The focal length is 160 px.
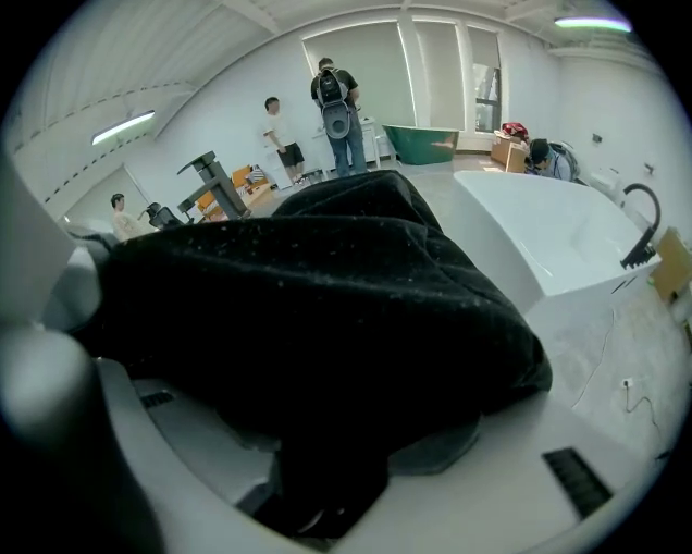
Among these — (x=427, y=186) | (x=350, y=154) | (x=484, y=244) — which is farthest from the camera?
(x=350, y=154)

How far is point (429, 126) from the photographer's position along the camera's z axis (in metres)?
2.100

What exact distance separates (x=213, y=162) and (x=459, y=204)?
0.930 m

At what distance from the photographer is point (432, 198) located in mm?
1604

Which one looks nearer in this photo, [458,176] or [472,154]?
[458,176]

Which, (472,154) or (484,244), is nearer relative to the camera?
(484,244)

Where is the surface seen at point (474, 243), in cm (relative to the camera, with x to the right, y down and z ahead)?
(53.7, -13.6, 56.7)

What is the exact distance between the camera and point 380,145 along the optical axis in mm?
2441

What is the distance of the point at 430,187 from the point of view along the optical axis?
175.9 cm

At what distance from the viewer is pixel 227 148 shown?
234.8 cm

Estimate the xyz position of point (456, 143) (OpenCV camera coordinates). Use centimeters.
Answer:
(187.5, -224.8, 194.5)

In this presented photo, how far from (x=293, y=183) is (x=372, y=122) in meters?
1.892

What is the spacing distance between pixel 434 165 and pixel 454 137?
2.088 ft

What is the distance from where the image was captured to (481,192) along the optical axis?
0.516m

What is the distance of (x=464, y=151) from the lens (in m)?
2.364

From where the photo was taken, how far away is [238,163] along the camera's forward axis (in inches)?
104.00

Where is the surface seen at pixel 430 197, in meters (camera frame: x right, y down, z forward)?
(0.963, -0.901, 1.621)

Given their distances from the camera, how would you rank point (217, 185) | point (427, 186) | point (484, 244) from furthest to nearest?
point (427, 186), point (484, 244), point (217, 185)

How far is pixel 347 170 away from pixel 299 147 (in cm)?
114.1

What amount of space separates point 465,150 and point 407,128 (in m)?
1.642

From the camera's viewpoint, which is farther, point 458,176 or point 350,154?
point 350,154

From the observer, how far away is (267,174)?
2.935 meters
